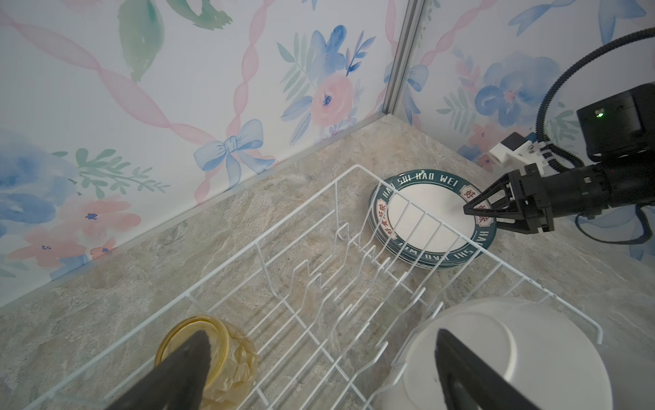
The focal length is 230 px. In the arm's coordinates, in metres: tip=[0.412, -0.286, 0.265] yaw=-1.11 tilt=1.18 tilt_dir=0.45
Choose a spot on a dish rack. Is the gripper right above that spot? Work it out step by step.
Dish rack: pixel (324, 298)
Going straight down, the gripper lands at: (314, 397)
Offset right in the picture ≈ 0.013 m
Offset up in the picture ≈ 0.112 m
Picture right, in the arm's axes = (cos(yaw), sin(yaw)) = (cos(-1.11), sin(-1.11)) = (0.445, -0.896)
Picture up, in the arm's axes = (-sin(yaw), cos(yaw)) = (0.896, 0.445)
Move = offset right * picture right + offset up * picture up = 0.013 * (0.445, -0.896) + 0.112 * (0.896, 0.445) = (0.106, 0.038) m
Goal = tip + move = (0.412, -0.286) + (0.106, 0.038) = (0.518, -0.248) m
Length of the move = sqrt(0.106^2 + 0.038^2) = 0.113 m
Lined up (within 0.02 m)? 0.113 >= 0.02, so no
